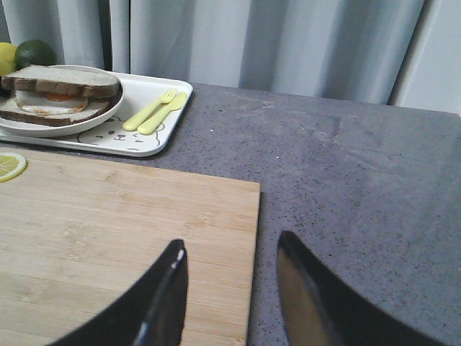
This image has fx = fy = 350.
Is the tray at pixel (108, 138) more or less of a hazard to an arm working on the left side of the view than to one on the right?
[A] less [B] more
[B]
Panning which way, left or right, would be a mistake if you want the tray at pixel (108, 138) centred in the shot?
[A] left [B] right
[B]
